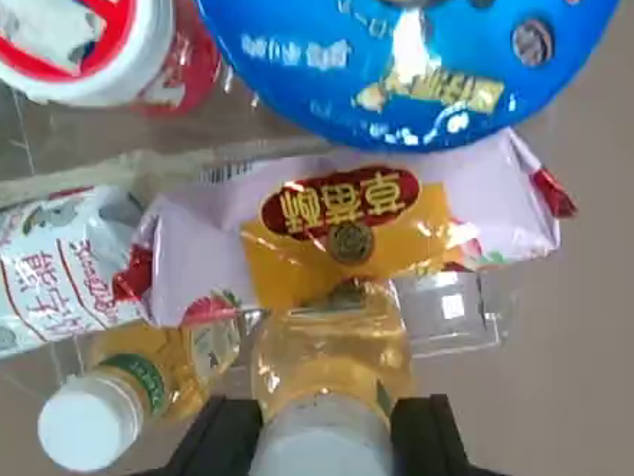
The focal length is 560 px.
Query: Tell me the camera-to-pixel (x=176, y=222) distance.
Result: 8.8in.
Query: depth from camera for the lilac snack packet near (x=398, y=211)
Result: 8.4in.
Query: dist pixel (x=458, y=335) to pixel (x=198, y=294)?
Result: 9.2in.
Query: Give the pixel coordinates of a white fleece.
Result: I can't answer that: there isn't a white fleece in the photo.
